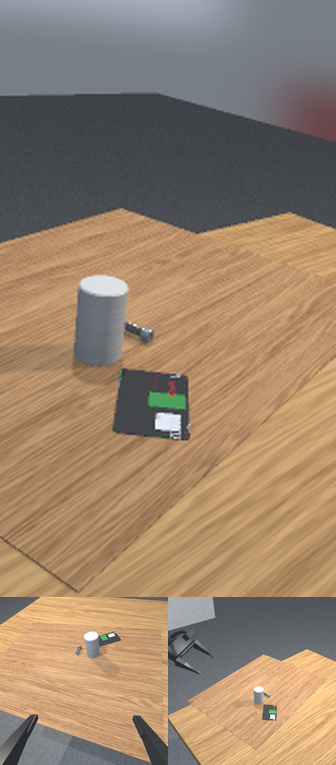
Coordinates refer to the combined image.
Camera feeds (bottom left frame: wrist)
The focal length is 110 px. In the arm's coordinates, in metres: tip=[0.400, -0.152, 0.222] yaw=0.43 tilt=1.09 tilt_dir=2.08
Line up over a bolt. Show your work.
Bolt: at (78, 649)
Where the gripper would land if lowered vertically: (94, 734)
Gap right in the image ≈ -0.041 m
Gap up in the image ≈ 0.247 m
Image right, in the arm's axes = (cos(yaw), sin(yaw)) = (cos(0.43), sin(0.43)) = (0.909, 0.417)
Image up, in the arm's axes = (-sin(yaw), cos(yaw)) = (-0.417, 0.909)
Move = gap right × image right + gap up × image up = -0.041 × (0.909, 0.417) + 0.247 × (-0.417, 0.909) = (-0.140, 0.207) m
New position = tip + move = (0.400, -0.152) + (-0.140, 0.207) = (0.260, 0.055) m
Distance to move = √((-0.140)² + 0.207²) = 0.250 m
Lined up to begin with (within 0.02 m)? 0.250 ≥ 0.02, so no
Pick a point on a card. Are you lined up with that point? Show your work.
Card: at (108, 638)
Where the gripper would land if lowered vertically: (94, 734)
Gap right in the image ≈ 0.057 m
Gap up in the image ≈ 0.296 m
Image right, in the arm's axes = (cos(yaw), sin(yaw)) = (cos(0.43), sin(0.43)) = (0.909, 0.417)
Image up, in the arm's axes = (-sin(yaw), cos(yaw)) = (-0.417, 0.909)
Move = gap right × image right + gap up × image up = 0.057 × (0.909, 0.417) + 0.296 × (-0.417, 0.909) = (-0.072, 0.293) m
New position = tip + move = (0.400, -0.152) + (-0.072, 0.293) = (0.328, 0.141) m
Distance to move = √((-0.072)² + 0.293²) = 0.302 m
Lined up (within 0.02 m)? 0.302 ≥ 0.02, so no
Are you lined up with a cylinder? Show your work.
Cylinder: at (92, 644)
Where the gripper would land if lowered vertically: (94, 734)
Gap right in the image ≈ 0.004 m
Gap up in the image ≈ 0.213 m
Image right, in the arm's axes = (cos(yaw), sin(yaw)) = (cos(0.43), sin(0.43)) = (0.909, 0.417)
Image up, in the arm's axes = (-sin(yaw), cos(yaw)) = (-0.417, 0.909)
Move = gap right × image right + gap up × image up = 0.004 × (0.909, 0.417) + 0.213 × (-0.417, 0.909) = (-0.085, 0.195) m
New position = tip + move = (0.400, -0.152) + (-0.085, 0.195) = (0.315, 0.043) m
Distance to move = √((-0.085)² + 0.195²) = 0.213 m
Lined up (within 0.02 m)? 0.213 ≥ 0.02, so no
